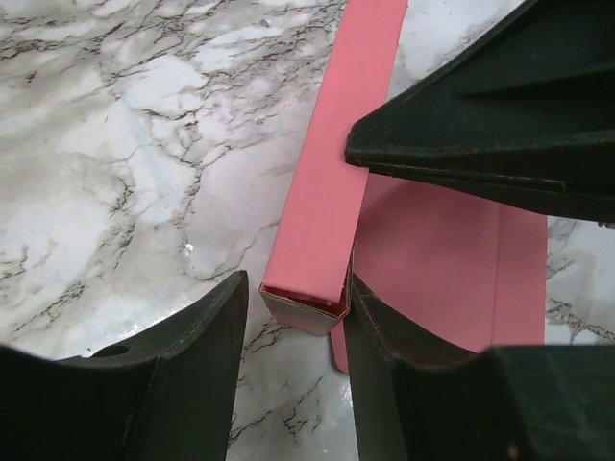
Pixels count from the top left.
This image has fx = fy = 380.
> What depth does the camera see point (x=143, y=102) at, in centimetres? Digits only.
20.2
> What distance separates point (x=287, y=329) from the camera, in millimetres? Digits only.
182
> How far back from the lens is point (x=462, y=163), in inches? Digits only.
4.2
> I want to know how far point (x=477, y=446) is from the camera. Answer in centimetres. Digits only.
3.9
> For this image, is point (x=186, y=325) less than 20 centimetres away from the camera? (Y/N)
Y.
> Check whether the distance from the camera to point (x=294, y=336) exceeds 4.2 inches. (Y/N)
Y.
